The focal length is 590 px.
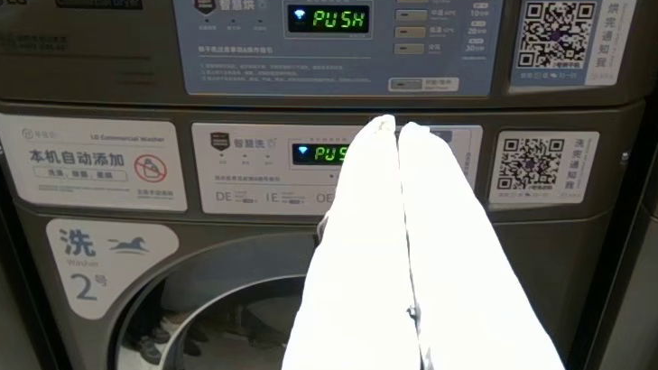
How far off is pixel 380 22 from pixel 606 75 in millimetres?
219

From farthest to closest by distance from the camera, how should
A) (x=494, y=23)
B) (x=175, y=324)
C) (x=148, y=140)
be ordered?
1. (x=175, y=324)
2. (x=148, y=140)
3. (x=494, y=23)

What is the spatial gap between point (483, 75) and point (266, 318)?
0.389 meters

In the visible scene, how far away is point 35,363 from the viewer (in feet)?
2.708

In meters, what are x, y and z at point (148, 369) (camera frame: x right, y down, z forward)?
(-0.230, 0.236, 0.769)

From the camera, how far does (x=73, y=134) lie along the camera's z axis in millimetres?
587

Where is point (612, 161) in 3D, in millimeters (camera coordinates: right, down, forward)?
(291, -25, 601)

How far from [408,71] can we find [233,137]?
177 mm

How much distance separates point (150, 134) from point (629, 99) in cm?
46.2

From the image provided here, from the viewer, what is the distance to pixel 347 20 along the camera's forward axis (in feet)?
1.677

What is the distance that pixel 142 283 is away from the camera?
68.7 cm

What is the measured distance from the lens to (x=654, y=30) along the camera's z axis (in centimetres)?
52.9

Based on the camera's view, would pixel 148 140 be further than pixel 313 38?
Yes

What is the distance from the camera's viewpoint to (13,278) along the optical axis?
0.749m

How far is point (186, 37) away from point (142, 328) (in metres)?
0.384

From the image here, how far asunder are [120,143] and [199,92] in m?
0.103

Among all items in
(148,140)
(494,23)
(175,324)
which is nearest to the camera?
(494,23)

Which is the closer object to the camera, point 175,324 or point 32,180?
point 32,180

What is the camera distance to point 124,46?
1.741ft

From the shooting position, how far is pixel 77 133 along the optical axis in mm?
585

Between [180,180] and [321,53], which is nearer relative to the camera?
[321,53]

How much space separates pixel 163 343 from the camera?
0.746 m

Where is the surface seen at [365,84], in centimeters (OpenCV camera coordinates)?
(3.4, -9.1, 54.0)
